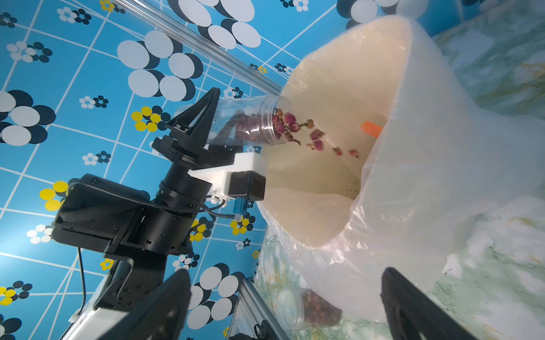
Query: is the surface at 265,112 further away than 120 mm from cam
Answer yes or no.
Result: yes
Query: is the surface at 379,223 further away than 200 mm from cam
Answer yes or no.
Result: no
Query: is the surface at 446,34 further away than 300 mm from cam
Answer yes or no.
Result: yes
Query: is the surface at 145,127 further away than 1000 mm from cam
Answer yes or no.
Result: no
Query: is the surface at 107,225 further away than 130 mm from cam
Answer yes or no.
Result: yes
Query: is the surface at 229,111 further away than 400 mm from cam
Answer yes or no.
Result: no
